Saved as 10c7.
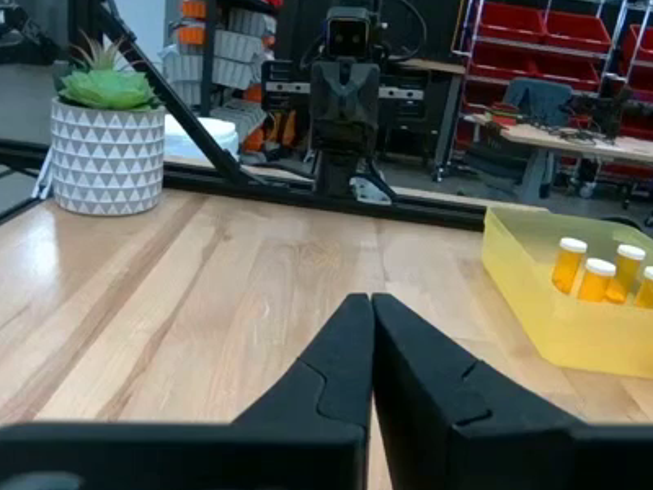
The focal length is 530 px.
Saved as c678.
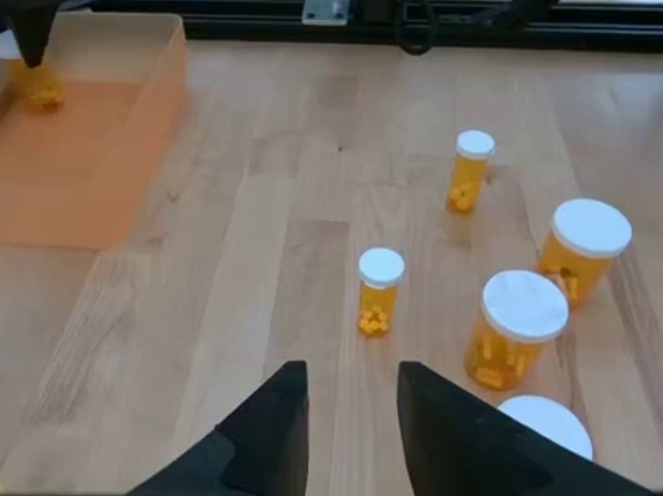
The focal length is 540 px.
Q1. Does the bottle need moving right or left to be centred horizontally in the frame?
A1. Left.

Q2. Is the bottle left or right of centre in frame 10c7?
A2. Right.

